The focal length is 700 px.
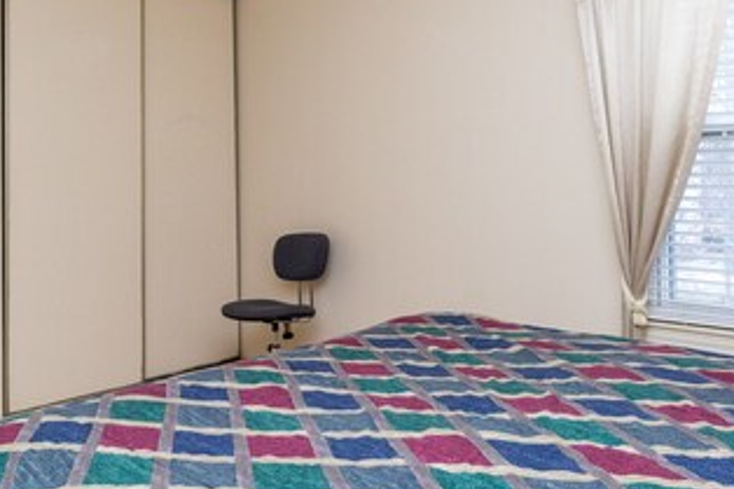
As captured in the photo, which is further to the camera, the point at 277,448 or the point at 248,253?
the point at 248,253

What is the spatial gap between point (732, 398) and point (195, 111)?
149 inches

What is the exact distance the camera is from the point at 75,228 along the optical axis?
4.16 metres

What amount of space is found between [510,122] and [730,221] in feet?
3.61

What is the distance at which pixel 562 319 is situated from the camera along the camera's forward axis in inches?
138

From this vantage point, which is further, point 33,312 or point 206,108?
point 206,108

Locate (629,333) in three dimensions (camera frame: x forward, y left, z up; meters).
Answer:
(3.26, -1.16, -0.38)

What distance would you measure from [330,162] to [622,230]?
193 centimetres

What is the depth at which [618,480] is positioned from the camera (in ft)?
4.63

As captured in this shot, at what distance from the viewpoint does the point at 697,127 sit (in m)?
2.97

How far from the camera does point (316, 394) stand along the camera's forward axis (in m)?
1.95

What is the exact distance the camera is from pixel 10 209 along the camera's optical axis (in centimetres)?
388

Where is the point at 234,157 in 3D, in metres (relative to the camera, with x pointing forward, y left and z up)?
(5.04, 0.97, 0.64)

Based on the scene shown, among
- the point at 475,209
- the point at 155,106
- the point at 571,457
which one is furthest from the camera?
the point at 155,106

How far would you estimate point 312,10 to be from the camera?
4.49m

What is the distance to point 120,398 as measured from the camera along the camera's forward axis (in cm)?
188

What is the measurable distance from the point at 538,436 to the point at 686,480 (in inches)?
12.7

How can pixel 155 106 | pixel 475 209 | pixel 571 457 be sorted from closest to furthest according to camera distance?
pixel 571 457 → pixel 475 209 → pixel 155 106

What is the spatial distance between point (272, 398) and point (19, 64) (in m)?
2.97

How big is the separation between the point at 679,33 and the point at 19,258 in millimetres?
3567

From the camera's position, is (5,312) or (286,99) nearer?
(5,312)

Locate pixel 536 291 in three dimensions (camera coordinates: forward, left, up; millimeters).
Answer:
(3590, -834, -220)

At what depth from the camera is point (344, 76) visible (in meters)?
4.34
